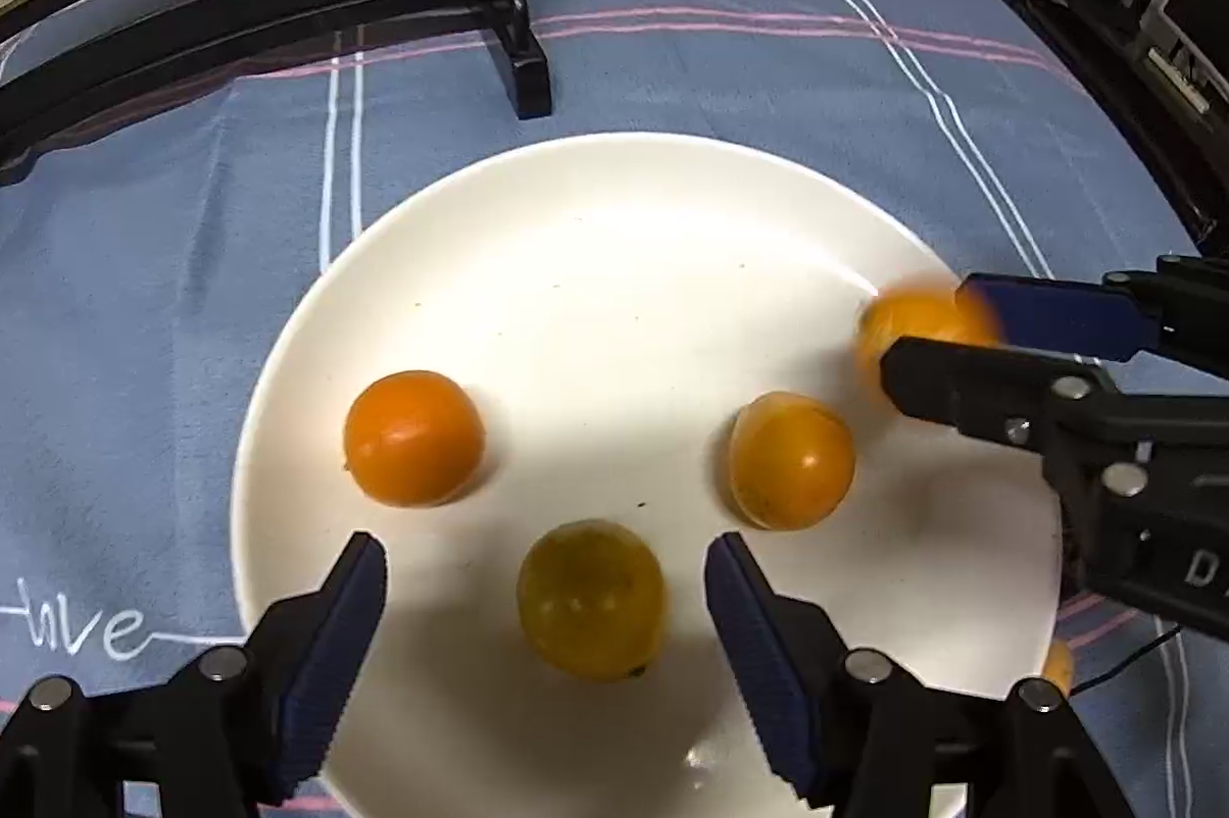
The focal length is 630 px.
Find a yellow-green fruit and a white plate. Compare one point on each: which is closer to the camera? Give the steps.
Yellow-green fruit: at (590, 596), depth ≈ 13.9 cm
White plate: at (593, 223), depth ≈ 21.9 cm
Compare the depths: 13.9 < 21.9
Closer: yellow-green fruit
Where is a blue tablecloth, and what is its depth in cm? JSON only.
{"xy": [136, 244], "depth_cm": 23.1}
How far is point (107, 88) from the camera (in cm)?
24.6
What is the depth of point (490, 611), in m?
0.169
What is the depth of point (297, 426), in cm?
17.3
